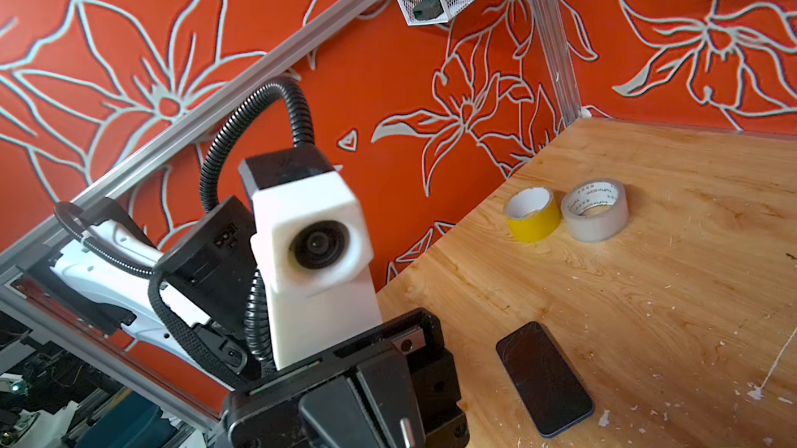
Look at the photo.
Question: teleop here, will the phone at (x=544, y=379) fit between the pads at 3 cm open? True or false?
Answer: False.

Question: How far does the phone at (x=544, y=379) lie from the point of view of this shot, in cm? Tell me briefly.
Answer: The phone at (x=544, y=379) lies at roughly 48.2 cm from the camera.

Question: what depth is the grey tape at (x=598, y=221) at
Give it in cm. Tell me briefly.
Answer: Along the camera's viewing axis, the grey tape at (x=598, y=221) is 58.1 cm out.

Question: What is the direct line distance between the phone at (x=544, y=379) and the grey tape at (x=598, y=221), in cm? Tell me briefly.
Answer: Straight-line distance, the phone at (x=544, y=379) to the grey tape at (x=598, y=221): 25.1 cm.

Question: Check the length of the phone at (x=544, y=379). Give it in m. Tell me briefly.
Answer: Judging from the image, the phone at (x=544, y=379) is about 0.147 m long.

